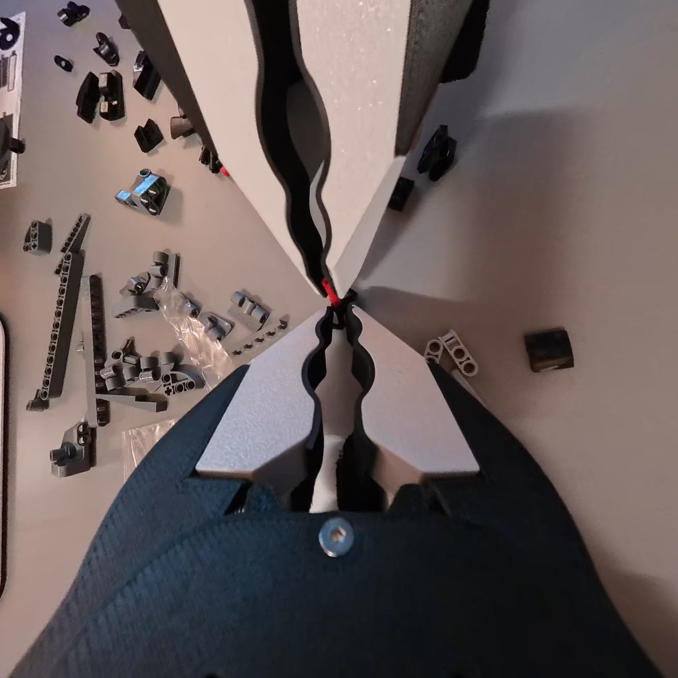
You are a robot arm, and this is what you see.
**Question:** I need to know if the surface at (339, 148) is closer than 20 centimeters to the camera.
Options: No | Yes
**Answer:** Yes

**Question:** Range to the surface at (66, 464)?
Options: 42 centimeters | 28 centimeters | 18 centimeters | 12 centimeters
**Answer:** 18 centimeters

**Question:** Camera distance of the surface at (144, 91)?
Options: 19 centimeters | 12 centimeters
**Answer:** 19 centimeters

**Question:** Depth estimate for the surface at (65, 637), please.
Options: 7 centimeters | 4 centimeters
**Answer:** 4 centimeters

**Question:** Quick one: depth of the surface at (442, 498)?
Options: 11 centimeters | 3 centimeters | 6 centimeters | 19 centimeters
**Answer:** 6 centimeters

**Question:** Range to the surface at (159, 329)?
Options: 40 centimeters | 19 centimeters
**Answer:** 19 centimeters

